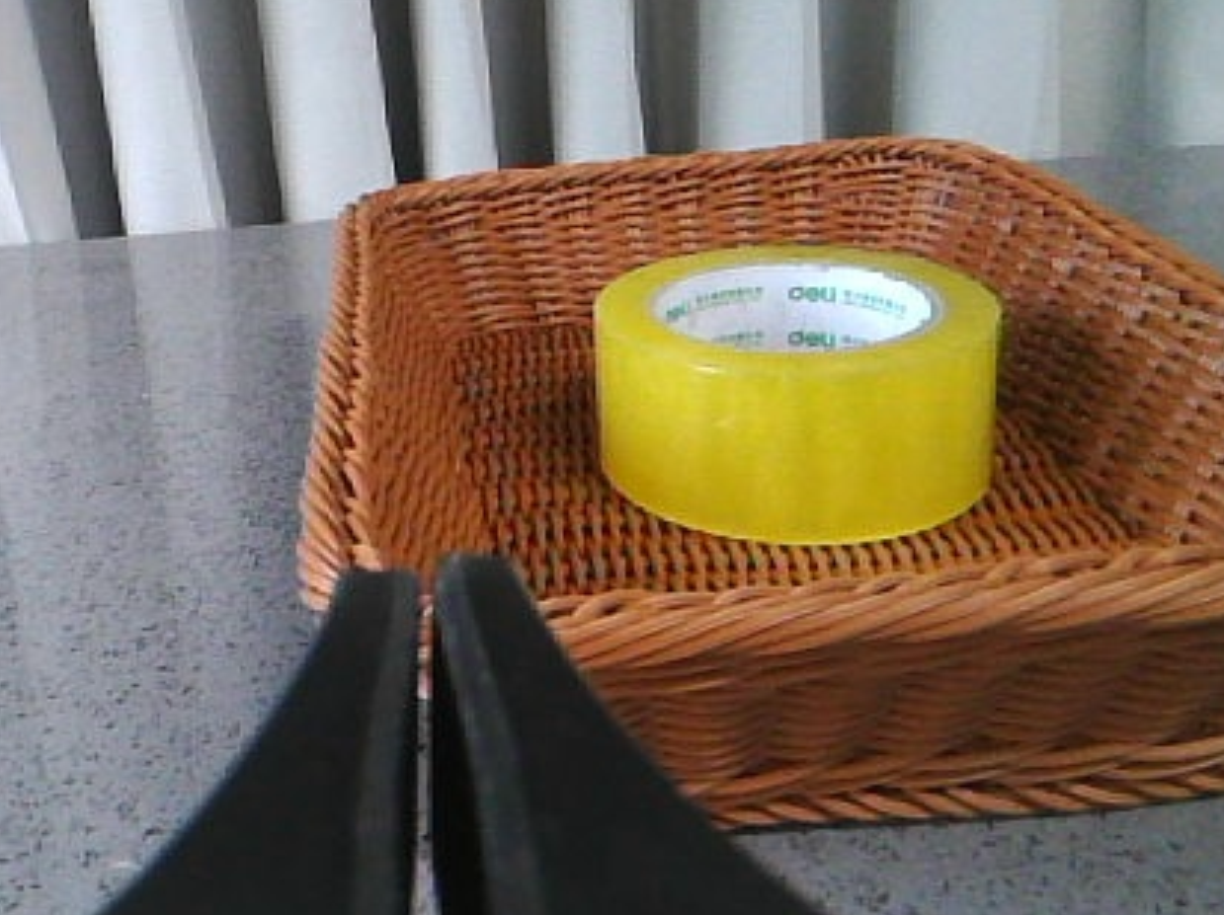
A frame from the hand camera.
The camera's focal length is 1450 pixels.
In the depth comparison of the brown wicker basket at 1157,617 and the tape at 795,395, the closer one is the brown wicker basket.
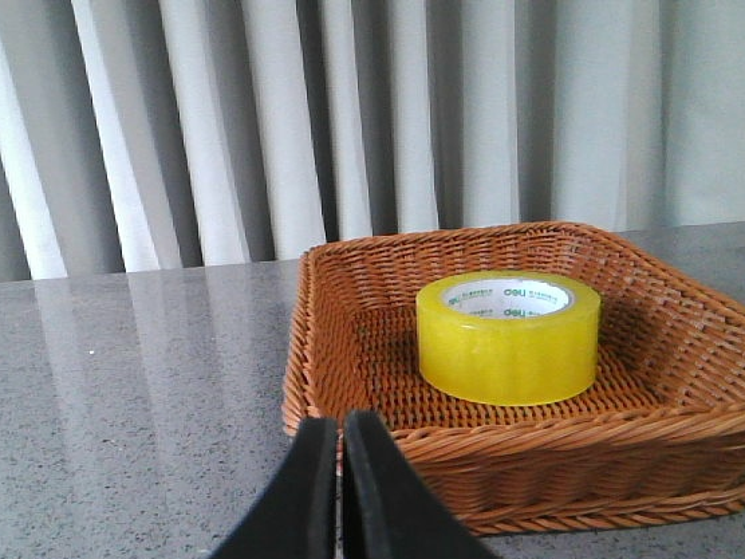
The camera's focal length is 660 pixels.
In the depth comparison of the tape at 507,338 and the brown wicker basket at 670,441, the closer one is the brown wicker basket.
